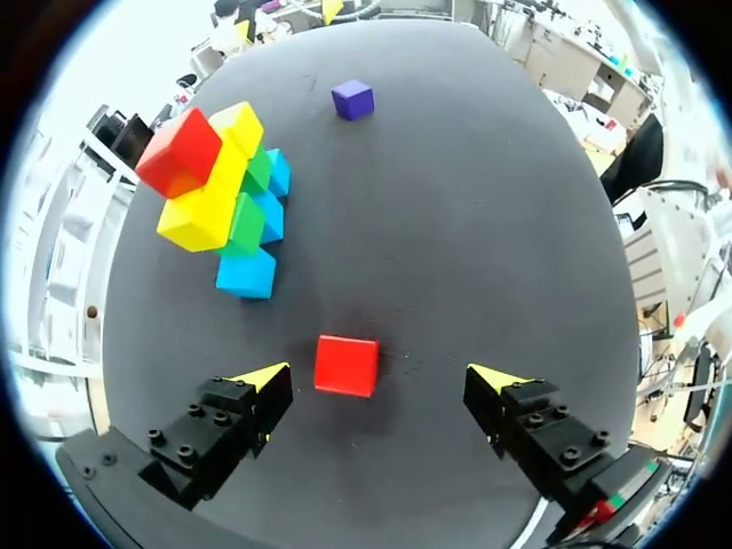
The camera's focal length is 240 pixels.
<question>What's the camera depth reading for the spot at pixel (x=419, y=368), in cm? Return JSON.</question>
<answer>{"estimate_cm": 14.3}</answer>
<question>Relative to the loose red cube at pixel (x=345, y=364), how far back does the spot at pixel (x=516, y=310) sit, in cm? Return JSON.</question>
<answer>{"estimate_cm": 2.5}</answer>
<question>What's the distance from my viewpoint to the spot at pixel (x=375, y=149), in cm? Return JSON.</question>
<answer>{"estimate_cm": 19.3}</answer>
